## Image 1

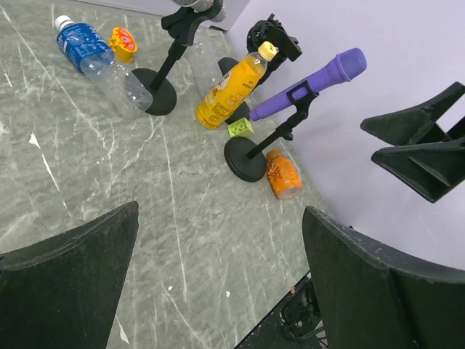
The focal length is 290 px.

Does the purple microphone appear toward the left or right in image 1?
Right.
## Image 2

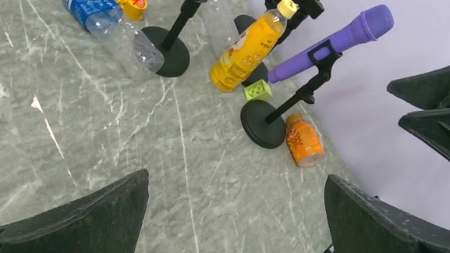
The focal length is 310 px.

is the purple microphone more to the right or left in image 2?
Right.
